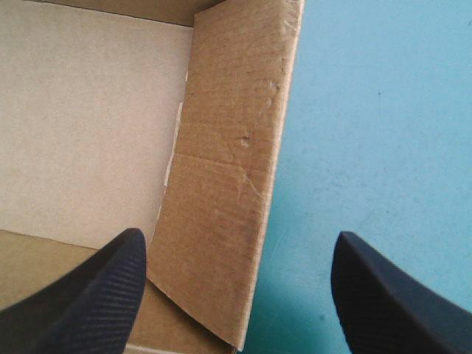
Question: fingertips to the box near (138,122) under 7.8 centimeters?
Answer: no

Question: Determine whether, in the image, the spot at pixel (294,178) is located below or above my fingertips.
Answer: above

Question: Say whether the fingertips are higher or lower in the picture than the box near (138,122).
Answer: lower

